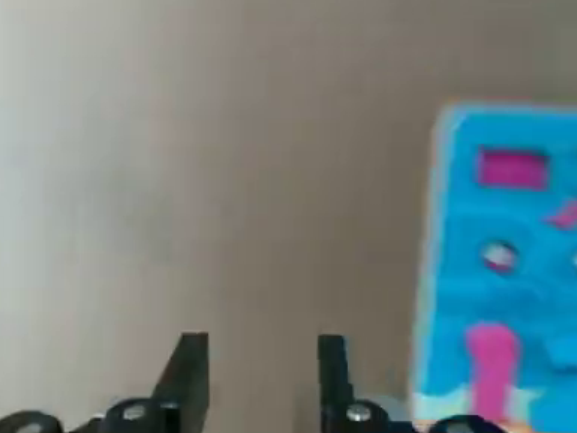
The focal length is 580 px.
> What depth does the camera see the small pink rectangular block at (504, 168) at, in cm? Roughly is fine.
20 centimeters
> what in-plane offset gets the end effector aligned with the small pink rectangular block at (504, 168) in the wrist cam view
Measure in cm. Roughly is fine.
right: 8 centimeters and up: 5 centimeters
